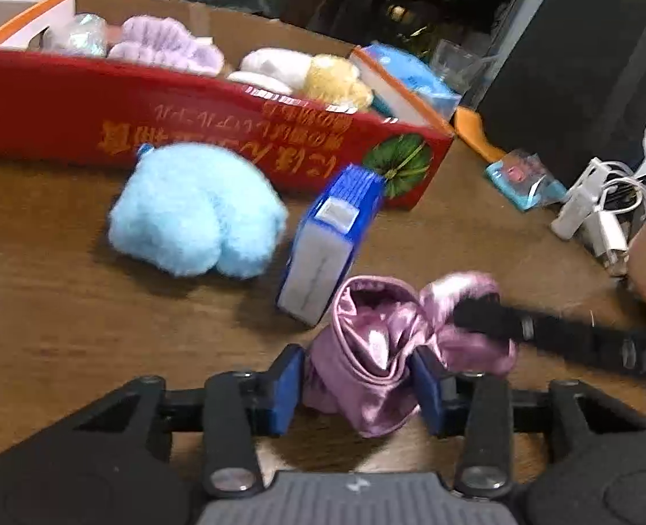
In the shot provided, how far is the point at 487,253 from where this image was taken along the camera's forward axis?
1.087 feet

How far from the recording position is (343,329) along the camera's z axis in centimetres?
14.6

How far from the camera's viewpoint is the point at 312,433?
0.536 ft

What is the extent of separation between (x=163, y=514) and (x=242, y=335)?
0.14 metres

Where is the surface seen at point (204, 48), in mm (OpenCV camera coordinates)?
(-105, -182, 328)

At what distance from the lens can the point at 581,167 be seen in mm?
476

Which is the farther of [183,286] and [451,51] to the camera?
[451,51]

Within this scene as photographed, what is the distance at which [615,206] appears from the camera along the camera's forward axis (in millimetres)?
452

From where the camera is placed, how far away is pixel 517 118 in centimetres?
57.7

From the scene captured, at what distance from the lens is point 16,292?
15.5 centimetres

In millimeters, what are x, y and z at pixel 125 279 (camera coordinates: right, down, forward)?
(-93, 8, 186)

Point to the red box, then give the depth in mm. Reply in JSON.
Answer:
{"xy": [179, 112], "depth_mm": 224}

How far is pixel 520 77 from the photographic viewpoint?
580 mm

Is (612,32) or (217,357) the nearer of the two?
(217,357)

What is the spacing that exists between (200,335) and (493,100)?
632 millimetres

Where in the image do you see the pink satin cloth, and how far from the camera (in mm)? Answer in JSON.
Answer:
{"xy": [379, 343], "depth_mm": 148}

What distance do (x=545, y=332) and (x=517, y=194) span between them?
0.34 meters

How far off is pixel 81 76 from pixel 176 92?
0.06m

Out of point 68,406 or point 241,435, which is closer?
point 241,435
